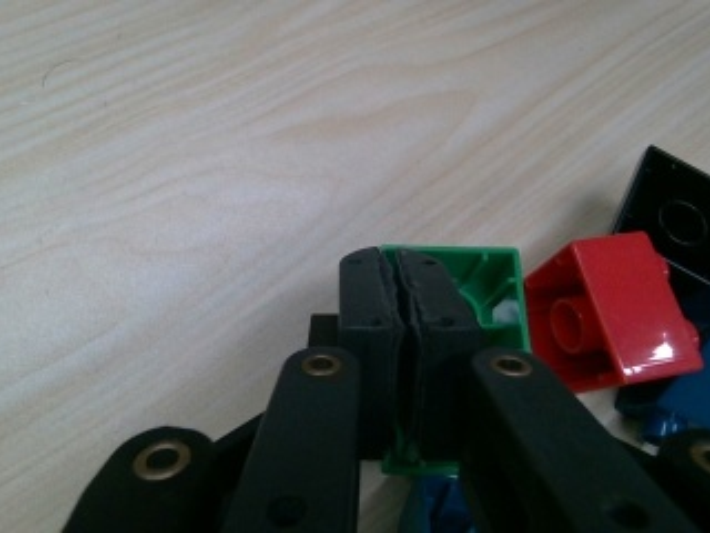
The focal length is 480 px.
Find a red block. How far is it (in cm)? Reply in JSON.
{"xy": [613, 309], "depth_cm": 10.1}
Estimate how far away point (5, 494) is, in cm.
10.6
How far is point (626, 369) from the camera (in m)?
0.096
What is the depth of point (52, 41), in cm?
15.2
